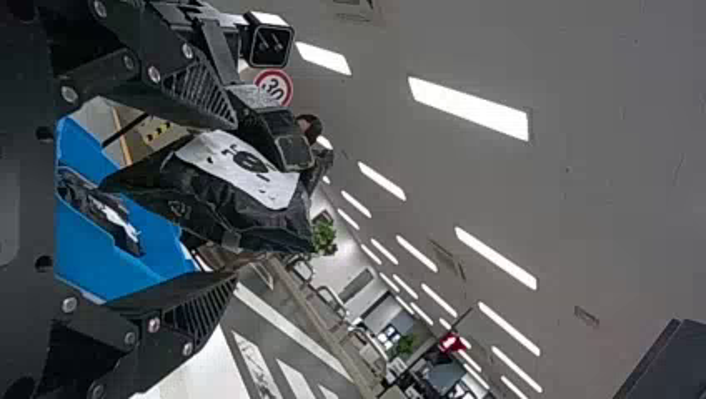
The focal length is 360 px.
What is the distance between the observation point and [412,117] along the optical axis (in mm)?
3998

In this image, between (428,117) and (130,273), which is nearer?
(130,273)

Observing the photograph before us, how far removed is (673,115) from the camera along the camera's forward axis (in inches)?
71.49

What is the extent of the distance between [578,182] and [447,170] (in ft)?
5.38

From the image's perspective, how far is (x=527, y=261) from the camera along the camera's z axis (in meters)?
4.07

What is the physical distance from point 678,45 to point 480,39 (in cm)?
115.0

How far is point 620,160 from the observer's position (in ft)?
7.34

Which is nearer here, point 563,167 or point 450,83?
point 563,167

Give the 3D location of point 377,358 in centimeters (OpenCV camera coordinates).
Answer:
(34.8, 303.1, 679.2)

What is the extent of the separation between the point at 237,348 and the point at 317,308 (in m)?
4.28

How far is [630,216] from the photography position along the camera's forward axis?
2470 mm

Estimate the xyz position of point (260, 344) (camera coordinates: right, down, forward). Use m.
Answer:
(-0.967, 1.455, 3.551)

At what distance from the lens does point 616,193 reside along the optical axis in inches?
95.70

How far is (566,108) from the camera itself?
230.9 centimetres

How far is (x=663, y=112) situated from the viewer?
184.4 cm

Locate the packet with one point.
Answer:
[242, 195]

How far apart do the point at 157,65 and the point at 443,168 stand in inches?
164.94

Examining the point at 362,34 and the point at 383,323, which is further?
the point at 383,323
